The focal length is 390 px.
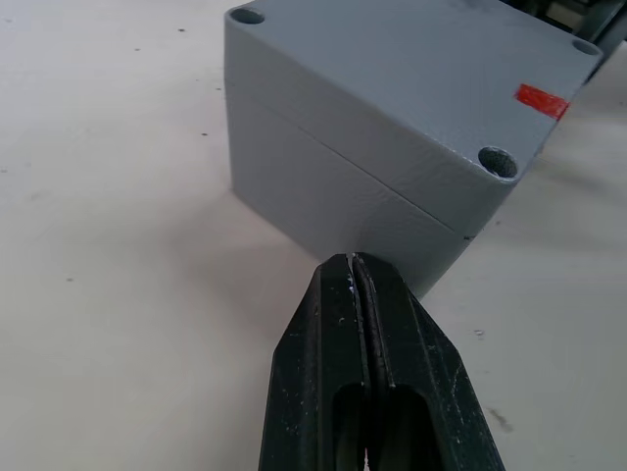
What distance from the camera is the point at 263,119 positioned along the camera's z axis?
90mm

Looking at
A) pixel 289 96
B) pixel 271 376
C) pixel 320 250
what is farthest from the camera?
pixel 320 250

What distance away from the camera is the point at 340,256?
95 millimetres

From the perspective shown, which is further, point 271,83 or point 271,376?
point 271,83

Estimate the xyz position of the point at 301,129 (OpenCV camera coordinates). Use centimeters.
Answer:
(-0.3, -2.3, 8.5)

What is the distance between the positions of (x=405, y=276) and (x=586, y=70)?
70mm

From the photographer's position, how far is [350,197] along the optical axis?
87mm

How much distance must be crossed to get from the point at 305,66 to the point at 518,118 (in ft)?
0.144

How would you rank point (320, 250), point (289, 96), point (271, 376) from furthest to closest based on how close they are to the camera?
point (320, 250)
point (289, 96)
point (271, 376)

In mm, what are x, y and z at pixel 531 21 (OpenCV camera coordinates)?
(63, -61, 110)

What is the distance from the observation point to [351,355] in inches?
2.42

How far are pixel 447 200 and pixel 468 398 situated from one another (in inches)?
1.36

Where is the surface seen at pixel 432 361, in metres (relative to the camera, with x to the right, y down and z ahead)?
(0.019, 0.020, 0.061)

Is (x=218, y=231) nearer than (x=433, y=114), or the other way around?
(x=433, y=114)

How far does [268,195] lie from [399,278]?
44 millimetres

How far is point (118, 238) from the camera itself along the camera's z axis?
0.109 meters

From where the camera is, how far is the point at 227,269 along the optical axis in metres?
0.110

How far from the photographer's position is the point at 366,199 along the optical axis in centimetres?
8.4

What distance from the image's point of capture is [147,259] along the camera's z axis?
0.107m

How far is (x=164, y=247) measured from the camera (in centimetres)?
11.0
